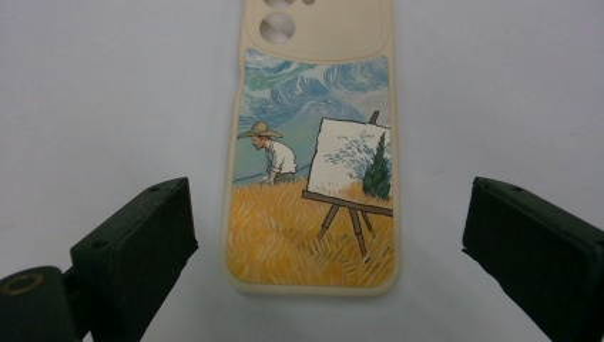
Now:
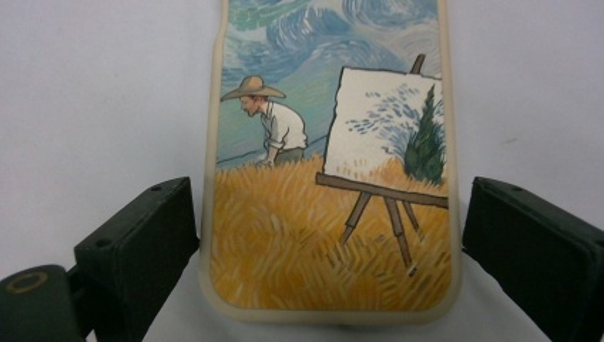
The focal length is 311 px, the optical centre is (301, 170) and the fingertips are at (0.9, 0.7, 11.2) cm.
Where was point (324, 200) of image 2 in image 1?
[307, 208]
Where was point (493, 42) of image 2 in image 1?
[429, 102]
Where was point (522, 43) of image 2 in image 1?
[449, 104]
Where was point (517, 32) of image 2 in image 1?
[446, 95]
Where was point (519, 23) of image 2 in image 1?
[448, 90]
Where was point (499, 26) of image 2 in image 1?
[433, 91]
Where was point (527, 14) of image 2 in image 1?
[453, 84]
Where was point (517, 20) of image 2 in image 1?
[447, 88]
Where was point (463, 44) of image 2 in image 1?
[408, 104]
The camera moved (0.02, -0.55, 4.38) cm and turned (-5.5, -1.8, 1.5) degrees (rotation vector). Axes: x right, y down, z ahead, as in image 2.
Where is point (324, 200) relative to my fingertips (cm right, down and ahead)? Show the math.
Same point in image 1: (307, 208)
Lens distortion: small
With the camera's turn undone = (307, 208) rotated by (5.5, 1.8, -1.5) degrees = (317, 178)
Shift in y = 178 - 200 = -22 px
Pixels from centre = 178 - 170 = 8 px
Depth = (focal length · move down - pixels from centre · move ahead) / shift = (311 · (-0.55) - 8 · 4.38) / (-22) = (-171.05 - 35.04) / (-22) = -206.09 / (-22) = 9.4 cm
Right of the camera = (x - centre x) · depth / focal length = (324 - 301) · 9.4 / 311 = 0.7 cm
Down from the camera = (y - centre y) · depth / focal length = (200 - 170) · 9.4 / 311 = 0.9 cm
Offset = (right, down, depth) - fingertips = (0.7, 0.9, 9.4) - (0.9, 0.7, 11.2) = (-0.2, 0.2, -1.8) cm
Between the fingers? yes
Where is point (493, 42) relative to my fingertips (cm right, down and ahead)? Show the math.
Same point in image 1: (429, 102)
Lens distortion: small
With the camera's turn undone = (429, 102) rotated by (5.5, 1.8, -1.5) degrees = (442, 65)
Shift in x = 442 - 493 = -51 px
Pixels from centre = 442 - 301 = 141 px
Depth = (focal length · move right - pixels from centre · move ahead) / shift = (311 · 0.02 - 141 · 4.38) / (-51) = (6.22 - 617.58) / (-51) = -611.36 / (-51) = 12.0 cm
Right of the camera = (x - centre x) · depth / focal length = (493 - 301) · 12.0 / 311 = 7.4 cm
Down from the camera = (y - centre y) · depth / focal length = (42 - 170) · 12.0 / 311 = -4.9 cm
Offset = (right, down, depth) - fingertips = (7.4, -4.9, 12.0) - (0.9, 0.7, 11.2) = (6.5, -5.6, 0.8) cm
Between the fingers? no
